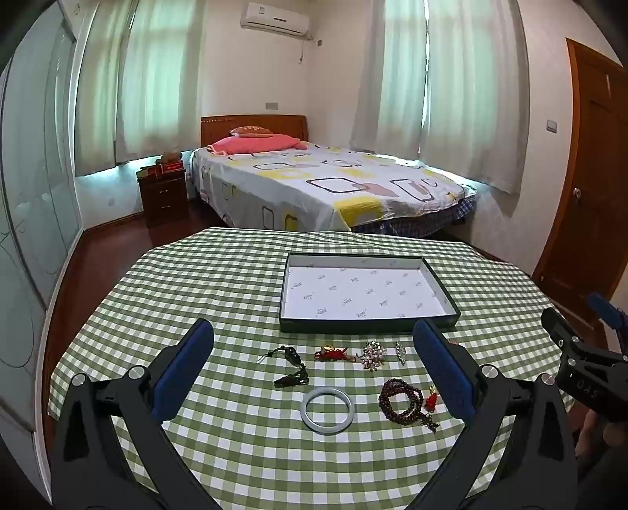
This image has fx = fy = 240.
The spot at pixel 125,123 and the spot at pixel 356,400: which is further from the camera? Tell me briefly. The spot at pixel 125,123 is the farther one.
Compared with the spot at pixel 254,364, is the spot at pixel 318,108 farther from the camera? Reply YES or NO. YES
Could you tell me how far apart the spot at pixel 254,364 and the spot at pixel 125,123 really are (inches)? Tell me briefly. Approximately 93.8 inches.
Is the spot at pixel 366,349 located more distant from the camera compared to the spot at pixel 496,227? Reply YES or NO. NO
